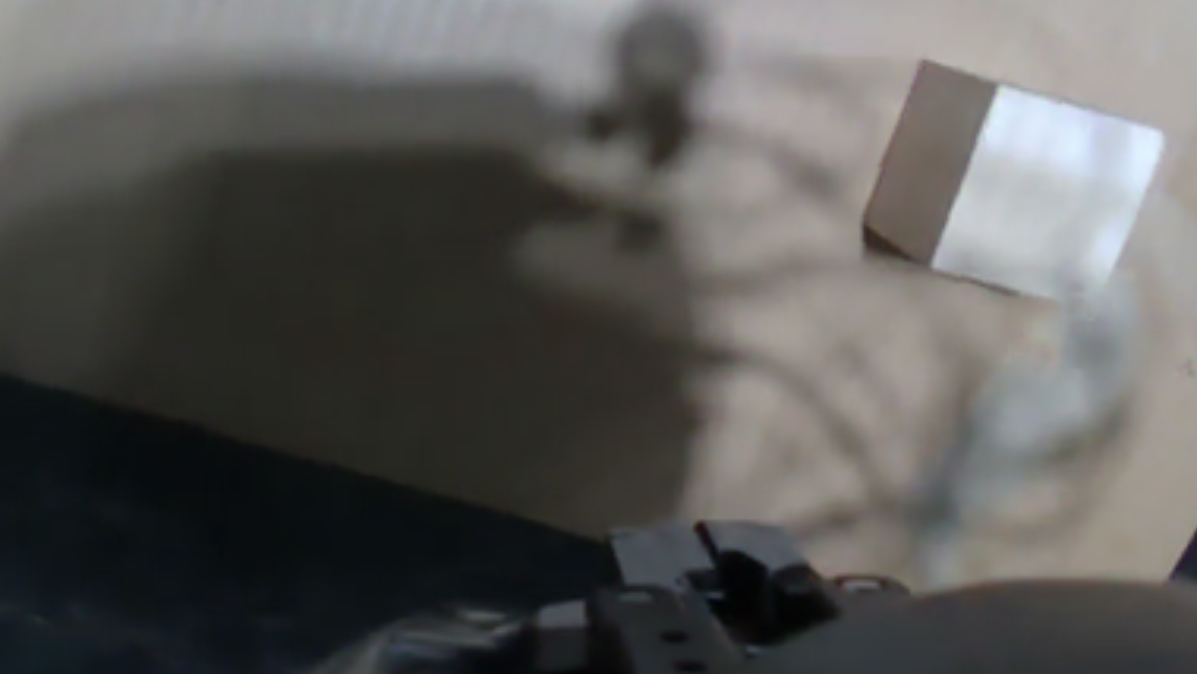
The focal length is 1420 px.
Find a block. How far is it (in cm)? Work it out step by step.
Location: (1015, 171)
Opposite edges: (888, 151), (1132, 226)
Span in the image = sqrt((1132 - 888)^2 + (226 - 151)^2) = 255 px
True span: about 6.6 cm
Depth = focal length * true span / span in the image = 1420 * 6.6 / 255 = 36.8 cm
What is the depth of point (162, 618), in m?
0.433
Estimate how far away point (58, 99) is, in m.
0.390
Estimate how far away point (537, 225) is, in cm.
41.1
